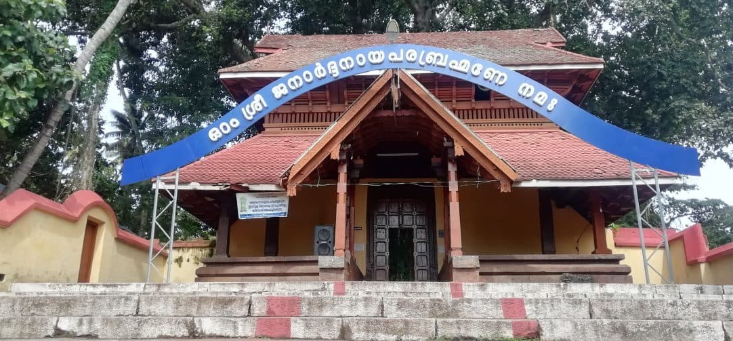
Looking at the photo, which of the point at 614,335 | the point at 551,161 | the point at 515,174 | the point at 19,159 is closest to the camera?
the point at 614,335

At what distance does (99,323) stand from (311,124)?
23.3ft

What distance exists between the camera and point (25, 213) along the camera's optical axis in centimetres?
783

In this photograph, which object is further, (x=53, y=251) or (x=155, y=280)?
(x=155, y=280)

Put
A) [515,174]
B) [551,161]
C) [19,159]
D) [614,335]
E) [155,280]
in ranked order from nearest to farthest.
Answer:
[614,335] < [515,174] < [551,161] < [155,280] < [19,159]

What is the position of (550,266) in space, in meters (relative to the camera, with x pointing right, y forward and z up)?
(3.21, 9.60, -1.66)

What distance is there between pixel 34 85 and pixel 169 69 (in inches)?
556

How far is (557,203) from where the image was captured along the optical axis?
1151 centimetres

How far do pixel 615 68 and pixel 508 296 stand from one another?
16.9 metres

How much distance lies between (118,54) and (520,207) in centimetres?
1273

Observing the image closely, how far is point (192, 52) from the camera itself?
21.2m

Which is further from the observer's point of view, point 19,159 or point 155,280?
point 19,159

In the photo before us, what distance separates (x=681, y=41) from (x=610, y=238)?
383 inches

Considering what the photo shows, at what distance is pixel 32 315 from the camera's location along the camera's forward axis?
248 inches

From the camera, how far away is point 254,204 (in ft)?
32.5

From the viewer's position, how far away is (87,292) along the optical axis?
712cm

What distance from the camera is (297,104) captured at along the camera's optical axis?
12.4 m

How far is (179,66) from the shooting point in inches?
883

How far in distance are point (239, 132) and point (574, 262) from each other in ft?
20.6

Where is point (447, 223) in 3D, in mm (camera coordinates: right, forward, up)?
(1470, 10003, -959)

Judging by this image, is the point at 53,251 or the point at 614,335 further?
the point at 53,251

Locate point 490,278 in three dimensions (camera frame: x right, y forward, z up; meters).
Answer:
(2.09, 9.29, -1.83)

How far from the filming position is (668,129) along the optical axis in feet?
60.4
